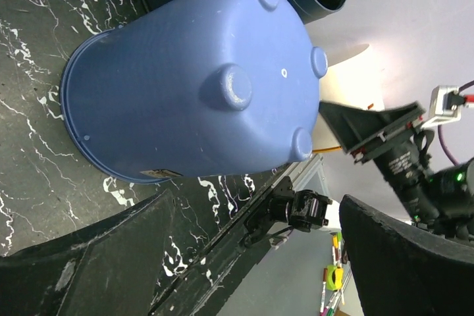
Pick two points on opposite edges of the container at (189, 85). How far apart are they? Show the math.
Actual size ≈ 33.5 cm
Opposite edges: (61, 101), (322, 76)
Size in pixels = sqrt((322 - 61)^2 + (101 - 76)^2) = 262 px
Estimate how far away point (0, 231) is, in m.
0.320
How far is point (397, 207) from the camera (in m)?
0.858
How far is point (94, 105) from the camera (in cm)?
32.7
